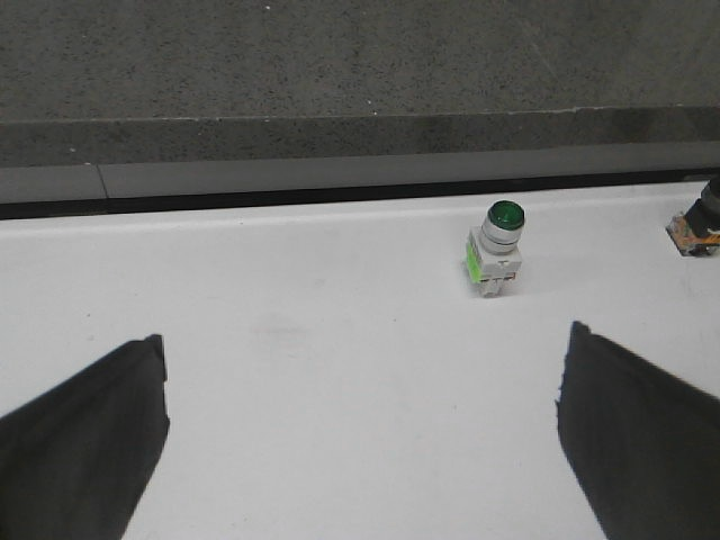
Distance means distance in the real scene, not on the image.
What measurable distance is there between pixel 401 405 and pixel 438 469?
46mm

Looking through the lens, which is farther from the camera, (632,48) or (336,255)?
(632,48)

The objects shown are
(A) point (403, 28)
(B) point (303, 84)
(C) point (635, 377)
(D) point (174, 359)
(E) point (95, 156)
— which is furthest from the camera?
(A) point (403, 28)

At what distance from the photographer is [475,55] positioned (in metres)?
0.487

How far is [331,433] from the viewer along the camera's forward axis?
0.350m

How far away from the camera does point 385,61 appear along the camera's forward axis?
466 millimetres

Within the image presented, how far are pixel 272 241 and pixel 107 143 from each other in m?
0.139

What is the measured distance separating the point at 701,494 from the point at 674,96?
1.600 feet

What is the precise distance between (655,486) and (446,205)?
0.433 meters

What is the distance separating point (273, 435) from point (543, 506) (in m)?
0.169

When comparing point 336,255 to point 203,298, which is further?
point 336,255

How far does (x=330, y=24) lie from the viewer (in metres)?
0.498

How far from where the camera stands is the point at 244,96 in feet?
1.354

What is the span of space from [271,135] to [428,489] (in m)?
0.263

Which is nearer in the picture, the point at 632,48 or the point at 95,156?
the point at 95,156

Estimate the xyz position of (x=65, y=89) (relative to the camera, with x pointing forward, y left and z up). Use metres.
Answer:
(0.394, 0.209, 0.110)

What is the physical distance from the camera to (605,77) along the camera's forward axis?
48.2cm

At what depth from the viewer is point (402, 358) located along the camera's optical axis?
39.1 cm

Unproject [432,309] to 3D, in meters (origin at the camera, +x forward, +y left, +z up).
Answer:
(0.421, -0.055, -0.050)

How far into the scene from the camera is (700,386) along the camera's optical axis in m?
0.401

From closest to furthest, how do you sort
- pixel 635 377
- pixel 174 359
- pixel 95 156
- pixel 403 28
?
pixel 635 377 → pixel 174 359 → pixel 95 156 → pixel 403 28

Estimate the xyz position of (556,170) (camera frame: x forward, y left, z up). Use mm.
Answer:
(503, -177, 68)

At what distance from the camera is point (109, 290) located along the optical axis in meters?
0.402
